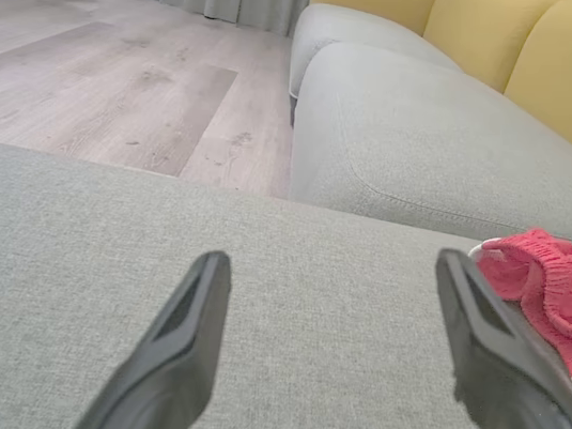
[request] Let me know the depth of the spot at pixel (446, 85).
[reply] It's roughly 1.15 meters from the lens.
[request] Need depth of the spot at pixel (106, 115) from the camera.
[reply] The depth is 1.51 meters.
[request] Say the depth of the spot at pixel (120, 293).
[reply] The camera is 0.27 meters from the spot at pixel (120, 293).
